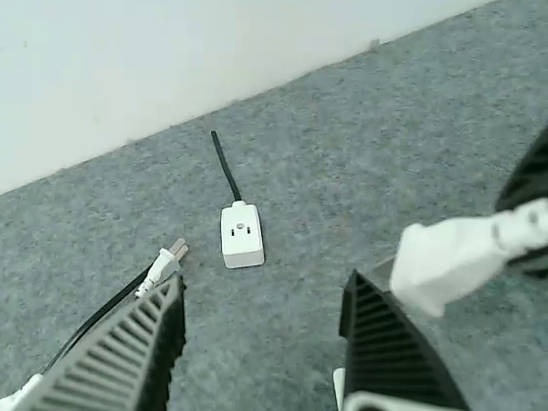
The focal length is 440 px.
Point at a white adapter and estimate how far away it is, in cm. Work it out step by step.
Pixel: (241, 233)
Endpoints: (221, 236), (260, 231)
Size in the image = √((260 − 221)² + (236 − 231)²) = 39 px
Physical size ≈ 2.9 cm
Depth = focal length × physical size ÷ size in the image = 440 × 2.9 ÷ 39 = 32.7 cm
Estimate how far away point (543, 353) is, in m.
0.25
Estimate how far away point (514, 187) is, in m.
0.10
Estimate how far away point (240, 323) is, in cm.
29.7
